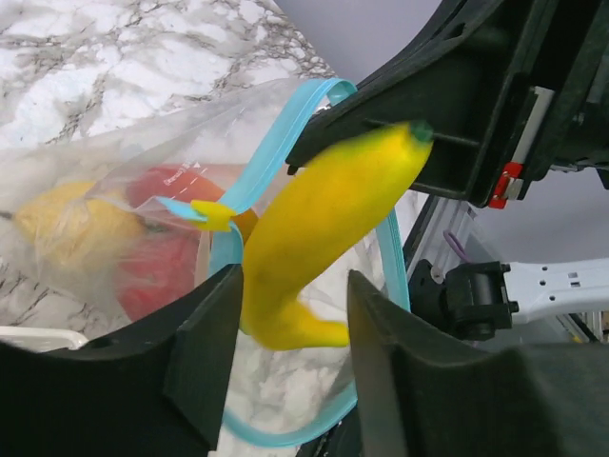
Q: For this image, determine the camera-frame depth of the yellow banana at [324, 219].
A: 0.147m
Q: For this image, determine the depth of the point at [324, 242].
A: 0.150m
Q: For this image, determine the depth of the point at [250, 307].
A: 0.169m
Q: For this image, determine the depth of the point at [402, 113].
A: 0.155m
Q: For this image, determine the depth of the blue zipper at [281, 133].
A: 0.151m
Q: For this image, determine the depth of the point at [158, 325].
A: 0.087m
